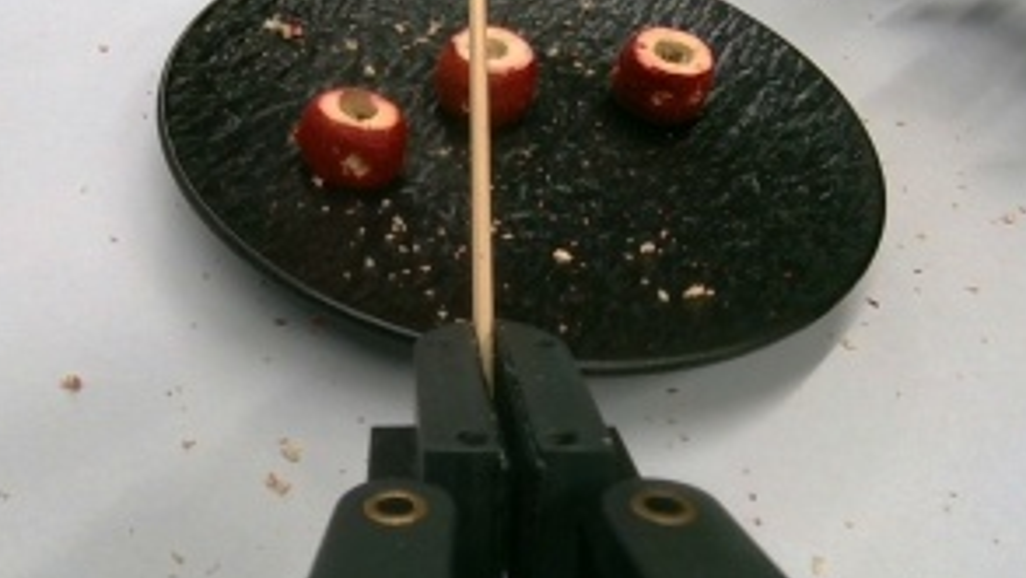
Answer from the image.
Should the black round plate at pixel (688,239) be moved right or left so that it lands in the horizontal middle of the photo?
left
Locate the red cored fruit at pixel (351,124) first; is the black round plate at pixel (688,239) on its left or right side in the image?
right
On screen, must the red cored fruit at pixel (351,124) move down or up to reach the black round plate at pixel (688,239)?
down
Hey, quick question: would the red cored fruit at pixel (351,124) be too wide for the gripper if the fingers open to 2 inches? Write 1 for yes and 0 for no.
0
